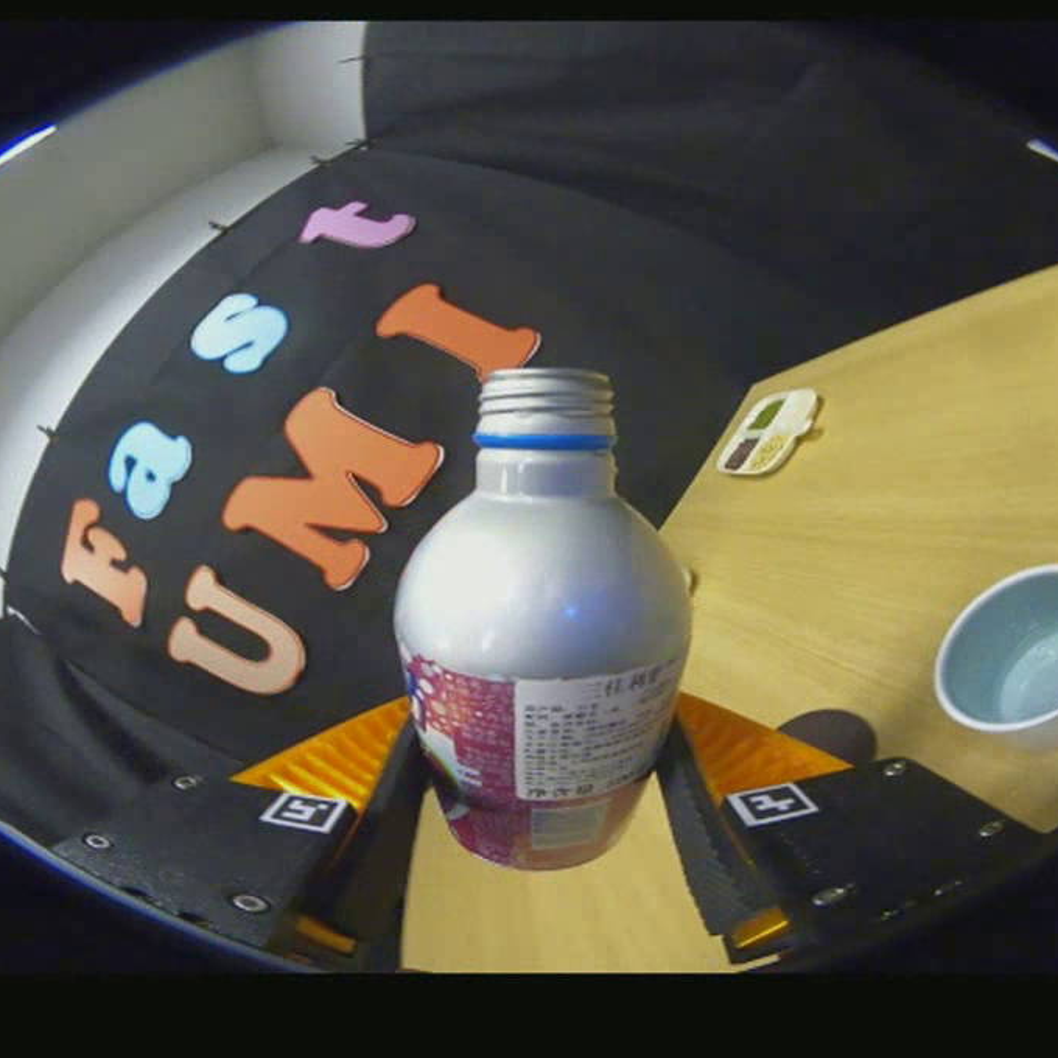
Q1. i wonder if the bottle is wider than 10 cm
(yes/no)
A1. No.

